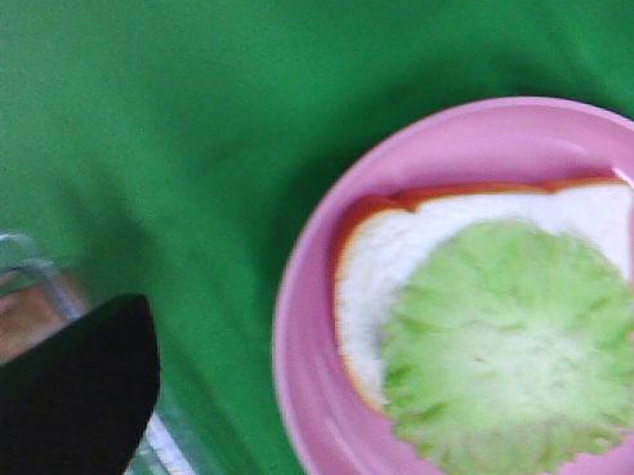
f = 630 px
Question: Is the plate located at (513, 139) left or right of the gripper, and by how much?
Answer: It's 4.8 centimetres right.

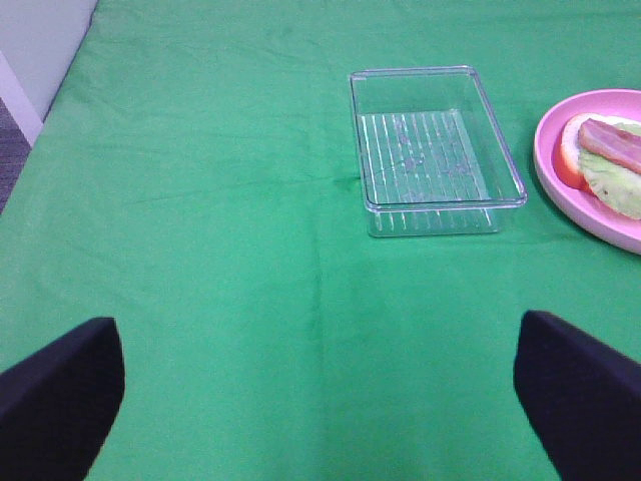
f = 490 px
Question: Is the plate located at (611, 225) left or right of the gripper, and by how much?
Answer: It's 24.9 centimetres right.

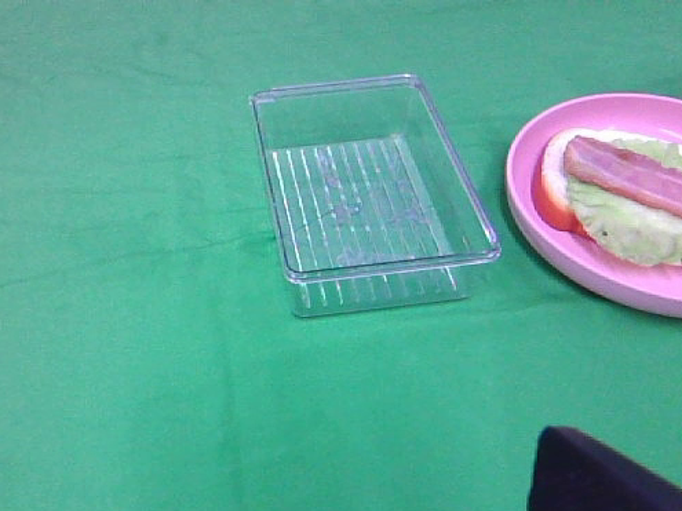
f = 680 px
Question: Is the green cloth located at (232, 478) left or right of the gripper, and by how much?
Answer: It's 1.2 centimetres left.

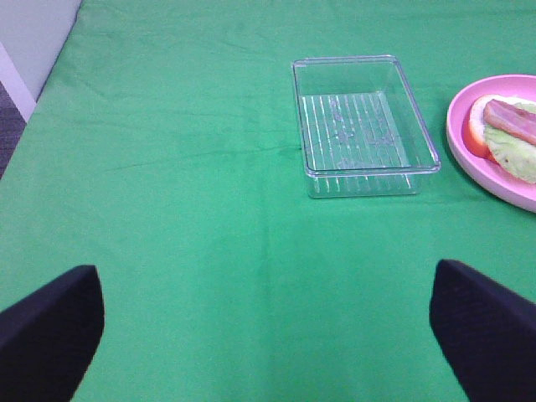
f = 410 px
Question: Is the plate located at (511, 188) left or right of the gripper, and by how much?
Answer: It's 24.9 centimetres right.

